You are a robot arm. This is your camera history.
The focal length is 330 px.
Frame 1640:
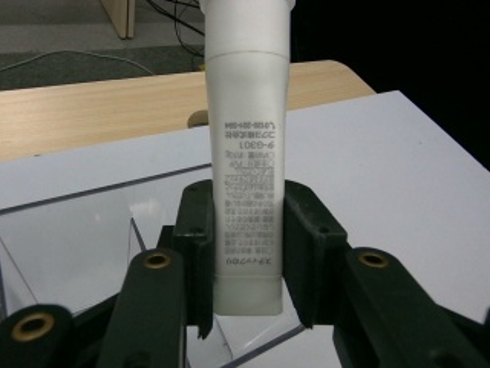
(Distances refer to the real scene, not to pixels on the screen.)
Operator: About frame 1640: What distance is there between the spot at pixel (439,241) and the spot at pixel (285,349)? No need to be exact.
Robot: 0.17 m
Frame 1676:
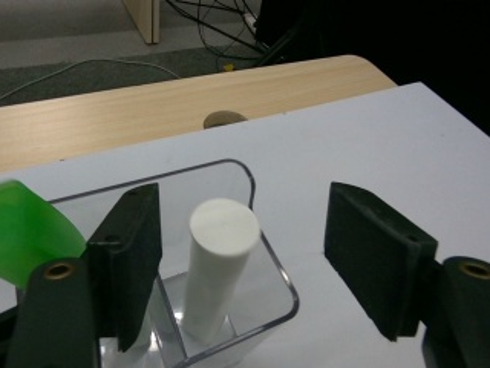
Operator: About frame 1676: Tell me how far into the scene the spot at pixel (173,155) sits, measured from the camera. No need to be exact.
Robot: 0.26 m
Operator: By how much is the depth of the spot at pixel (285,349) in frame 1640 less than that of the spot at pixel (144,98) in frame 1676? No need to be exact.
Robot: 0.14 m
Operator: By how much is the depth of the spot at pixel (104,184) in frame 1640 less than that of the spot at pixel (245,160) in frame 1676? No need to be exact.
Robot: 0.06 m
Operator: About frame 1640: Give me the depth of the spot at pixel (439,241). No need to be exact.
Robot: 0.28 m
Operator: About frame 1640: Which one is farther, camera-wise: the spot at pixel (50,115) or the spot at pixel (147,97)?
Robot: the spot at pixel (147,97)
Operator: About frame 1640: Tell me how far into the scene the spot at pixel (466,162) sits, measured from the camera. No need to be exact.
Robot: 0.36 m
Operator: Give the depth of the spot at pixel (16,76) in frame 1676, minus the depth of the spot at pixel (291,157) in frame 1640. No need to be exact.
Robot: 0.92 m
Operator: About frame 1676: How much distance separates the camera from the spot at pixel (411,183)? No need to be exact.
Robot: 0.30 m
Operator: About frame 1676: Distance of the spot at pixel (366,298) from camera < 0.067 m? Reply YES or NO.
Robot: NO
